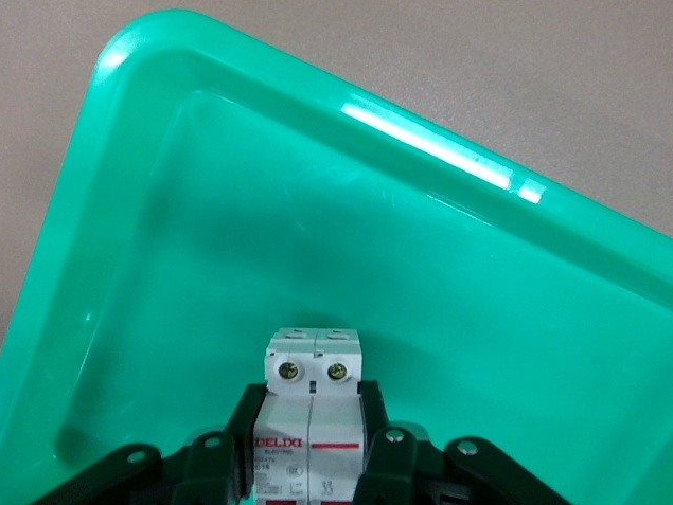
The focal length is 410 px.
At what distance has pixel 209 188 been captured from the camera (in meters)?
0.195

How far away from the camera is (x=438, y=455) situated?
0.370 feet

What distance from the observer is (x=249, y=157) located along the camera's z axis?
19.2 centimetres

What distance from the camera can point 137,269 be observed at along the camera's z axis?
0.669ft

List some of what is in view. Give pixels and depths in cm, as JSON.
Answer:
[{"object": "circuit breaker", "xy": [314, 424], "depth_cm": 13.4}]

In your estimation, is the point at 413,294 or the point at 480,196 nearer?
the point at 480,196

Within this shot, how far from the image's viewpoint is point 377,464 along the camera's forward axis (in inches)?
4.00

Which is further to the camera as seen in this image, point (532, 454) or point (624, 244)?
point (532, 454)

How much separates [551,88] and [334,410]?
0.540 ft

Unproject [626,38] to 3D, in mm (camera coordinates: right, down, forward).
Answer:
(125, -92, 175)

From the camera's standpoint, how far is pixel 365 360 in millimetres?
204

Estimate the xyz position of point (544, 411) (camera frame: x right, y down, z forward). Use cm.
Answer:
(10.4, 8.0, 20.3)

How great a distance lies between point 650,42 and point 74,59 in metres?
0.257

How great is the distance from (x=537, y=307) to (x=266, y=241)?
0.134 m

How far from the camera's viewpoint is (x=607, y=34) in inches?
6.90

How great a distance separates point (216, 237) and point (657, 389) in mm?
227

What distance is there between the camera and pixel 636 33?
0.573 ft

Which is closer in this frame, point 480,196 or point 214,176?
point 480,196
